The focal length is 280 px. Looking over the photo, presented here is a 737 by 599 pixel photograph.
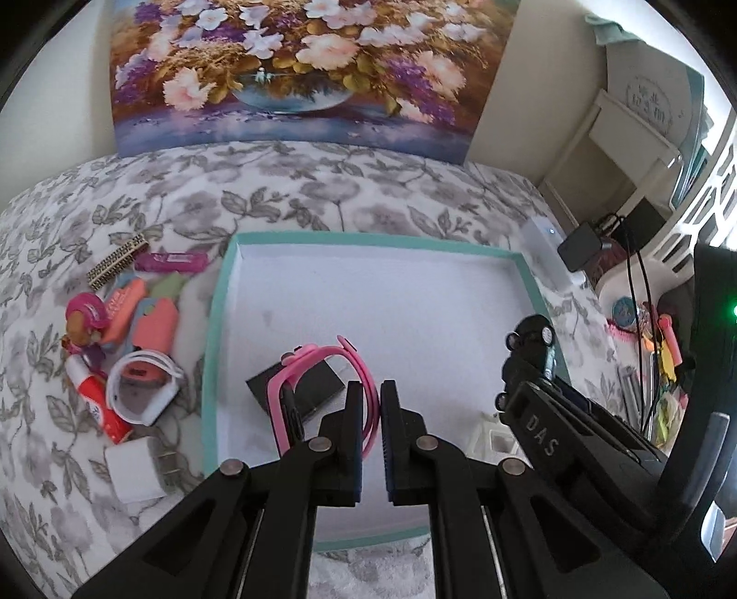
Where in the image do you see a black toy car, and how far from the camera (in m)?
(529, 334), 0.168 m

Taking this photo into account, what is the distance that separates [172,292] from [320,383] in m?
0.151

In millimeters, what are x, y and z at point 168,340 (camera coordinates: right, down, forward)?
(-153, 18, 179)

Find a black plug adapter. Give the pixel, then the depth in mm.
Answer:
(318, 384), 172 mm

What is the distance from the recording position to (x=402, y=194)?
1.052 ft

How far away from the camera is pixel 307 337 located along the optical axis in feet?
0.703

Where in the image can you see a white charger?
[137,470]

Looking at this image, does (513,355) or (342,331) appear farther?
(342,331)

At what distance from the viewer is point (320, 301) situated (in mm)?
231

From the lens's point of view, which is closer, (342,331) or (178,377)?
(178,377)

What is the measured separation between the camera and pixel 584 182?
0.469 metres

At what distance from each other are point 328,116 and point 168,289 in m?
0.315

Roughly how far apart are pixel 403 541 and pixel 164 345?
228mm

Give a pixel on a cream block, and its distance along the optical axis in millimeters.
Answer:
(497, 438), 205 millimeters

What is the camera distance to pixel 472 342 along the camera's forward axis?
0.243 m

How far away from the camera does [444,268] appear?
27.7 centimetres

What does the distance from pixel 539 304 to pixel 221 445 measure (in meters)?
0.311

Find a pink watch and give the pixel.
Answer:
(323, 354)

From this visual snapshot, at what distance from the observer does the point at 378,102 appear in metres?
0.318

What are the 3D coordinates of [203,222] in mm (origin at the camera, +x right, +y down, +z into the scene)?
(-171, -98, 249)

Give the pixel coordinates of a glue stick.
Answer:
(99,408)

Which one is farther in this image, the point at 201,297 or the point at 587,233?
the point at 587,233

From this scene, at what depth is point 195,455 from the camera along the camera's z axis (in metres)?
0.155
